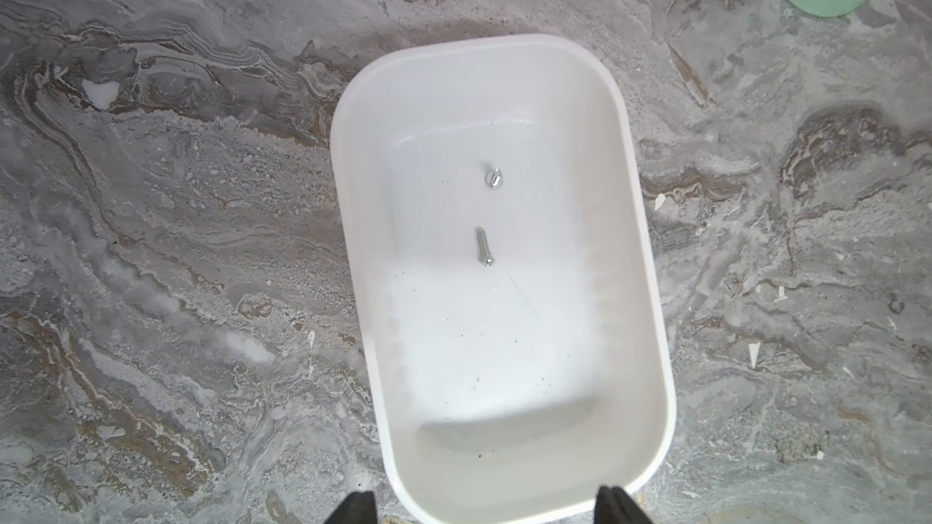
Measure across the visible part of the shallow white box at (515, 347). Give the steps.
Actual size ≈ 24.2 cm
Edges: (463, 41), (545, 521)
Size in the image = √((545 - 463)² + (521 - 41)²) = 487 px
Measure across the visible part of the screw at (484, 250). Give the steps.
Actual size ≈ 2.6 cm
Edges: (477, 228), (489, 266)
Size in the image = √((489 - 477)² + (266 - 228)²) = 40 px
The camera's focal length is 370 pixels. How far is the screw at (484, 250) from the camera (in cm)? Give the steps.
Distance from the camera = focal length · actual size / size in the image = 370 · 2.6 / 40 = 24.1 cm
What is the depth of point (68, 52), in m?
0.232
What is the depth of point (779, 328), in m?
0.281
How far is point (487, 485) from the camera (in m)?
0.224
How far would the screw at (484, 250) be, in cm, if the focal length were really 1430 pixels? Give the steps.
Distance from the camera = focal length · actual size / size in the image = 1430 · 2.6 / 40 = 93.0 cm
